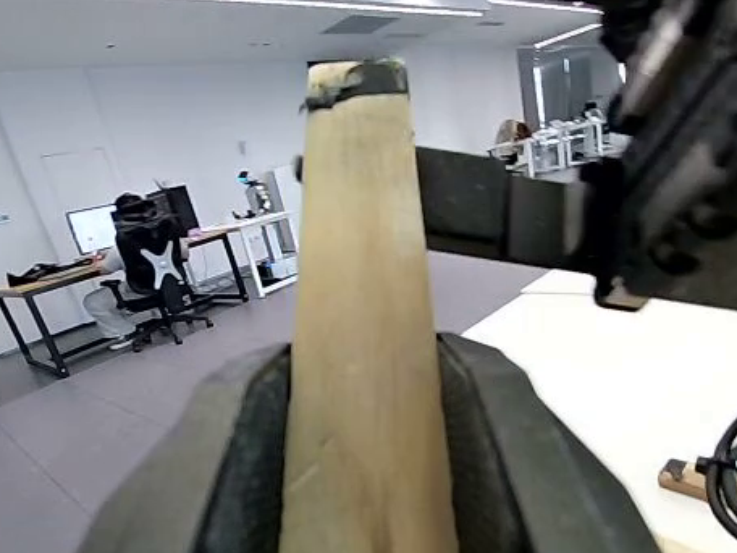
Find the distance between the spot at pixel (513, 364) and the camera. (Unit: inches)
It's roughly 3.1 in from the lens.
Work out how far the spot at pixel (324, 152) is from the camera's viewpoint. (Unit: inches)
4.4 in, roughly.
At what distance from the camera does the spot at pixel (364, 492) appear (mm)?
I'd say 74 mm.
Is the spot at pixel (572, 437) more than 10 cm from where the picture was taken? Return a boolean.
false
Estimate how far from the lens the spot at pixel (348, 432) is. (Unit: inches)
It's roughly 3.1 in from the lens.
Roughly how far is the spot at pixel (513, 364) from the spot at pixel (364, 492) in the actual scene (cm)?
Estimated: 3.1 cm.
